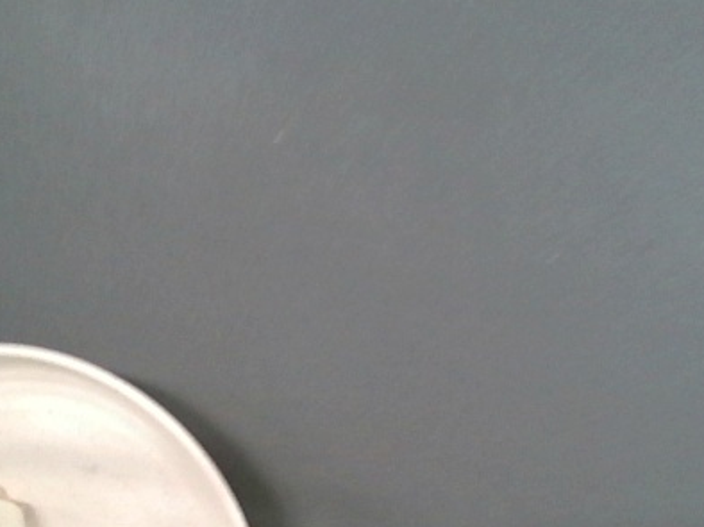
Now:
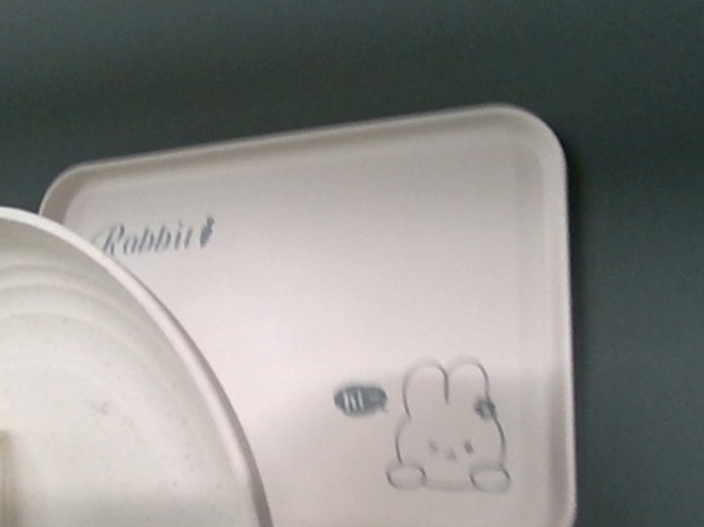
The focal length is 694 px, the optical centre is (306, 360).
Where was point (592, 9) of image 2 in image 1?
out of view
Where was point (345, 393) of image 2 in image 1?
out of view
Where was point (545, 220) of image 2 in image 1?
out of view
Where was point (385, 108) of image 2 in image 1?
out of view
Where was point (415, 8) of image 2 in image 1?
out of view
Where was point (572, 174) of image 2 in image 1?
out of view
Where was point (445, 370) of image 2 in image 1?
out of view
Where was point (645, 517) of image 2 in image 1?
out of view
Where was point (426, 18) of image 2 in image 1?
out of view
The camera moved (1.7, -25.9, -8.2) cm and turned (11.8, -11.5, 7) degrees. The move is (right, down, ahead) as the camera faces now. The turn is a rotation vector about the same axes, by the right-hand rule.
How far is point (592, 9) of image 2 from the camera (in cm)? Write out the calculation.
Match in image 1: out of view, so can't triangulate
Estimated depth ≈ 33.3 cm
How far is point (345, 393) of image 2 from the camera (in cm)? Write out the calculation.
Match in image 1: out of view, so can't triangulate
Estimated depth ≈ 36.0 cm
